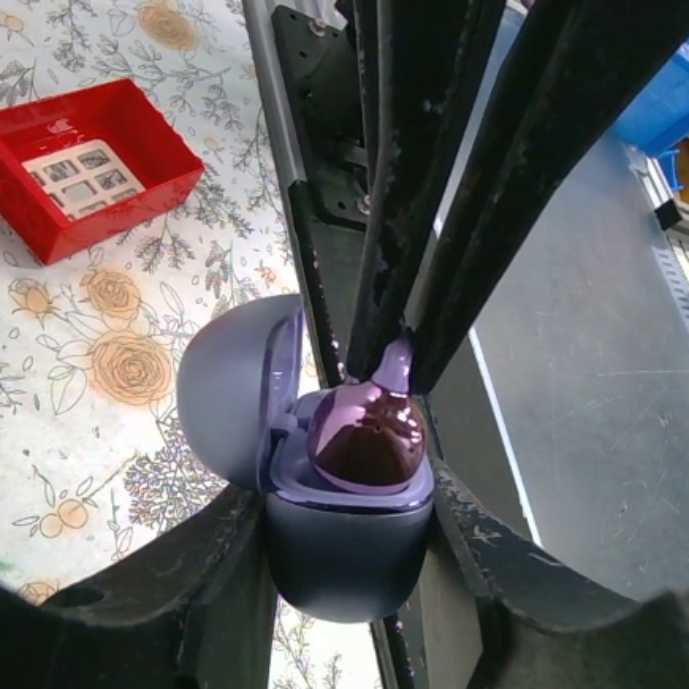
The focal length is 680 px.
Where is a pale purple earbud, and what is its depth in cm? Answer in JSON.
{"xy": [366, 428], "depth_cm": 9.9}
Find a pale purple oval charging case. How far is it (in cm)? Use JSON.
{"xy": [342, 537], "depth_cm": 10.2}
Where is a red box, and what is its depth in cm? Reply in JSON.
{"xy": [11, 135], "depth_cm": 32.3}
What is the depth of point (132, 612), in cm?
6.6
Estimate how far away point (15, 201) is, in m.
0.31
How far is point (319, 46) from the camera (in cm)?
52.0
